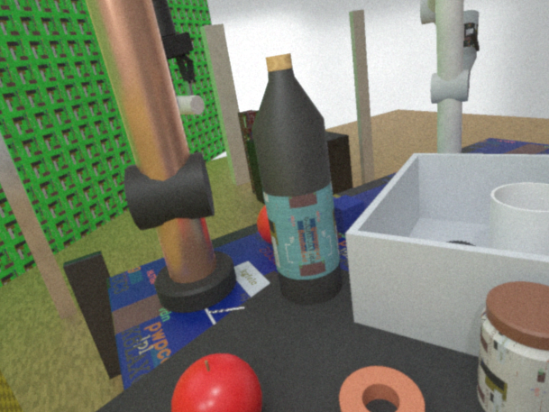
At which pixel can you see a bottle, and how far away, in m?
(297,187), 0.418 m

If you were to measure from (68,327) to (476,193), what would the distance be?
6.892 ft

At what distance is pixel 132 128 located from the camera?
0.437 metres

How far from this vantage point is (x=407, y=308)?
0.390 metres

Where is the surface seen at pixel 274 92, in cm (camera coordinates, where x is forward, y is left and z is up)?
(40.0, 0.0, 12.7)

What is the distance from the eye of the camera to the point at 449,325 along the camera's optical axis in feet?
1.218

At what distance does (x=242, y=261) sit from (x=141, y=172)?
236 mm

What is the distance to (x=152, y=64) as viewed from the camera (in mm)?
414

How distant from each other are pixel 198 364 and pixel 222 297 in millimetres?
198

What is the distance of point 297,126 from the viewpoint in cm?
39.3

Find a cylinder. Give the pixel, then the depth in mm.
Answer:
(190, 105), 852 mm

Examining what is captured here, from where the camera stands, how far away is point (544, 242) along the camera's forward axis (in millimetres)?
388

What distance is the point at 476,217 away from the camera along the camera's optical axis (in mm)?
595

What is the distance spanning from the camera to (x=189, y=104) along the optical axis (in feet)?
2.796

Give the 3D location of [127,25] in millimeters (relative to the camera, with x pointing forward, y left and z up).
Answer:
(390, 160, 197)

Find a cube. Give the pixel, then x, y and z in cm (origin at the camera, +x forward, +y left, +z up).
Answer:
(347, 212), at (63.2, -12.7, -1.0)

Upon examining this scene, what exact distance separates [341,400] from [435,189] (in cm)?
40.9
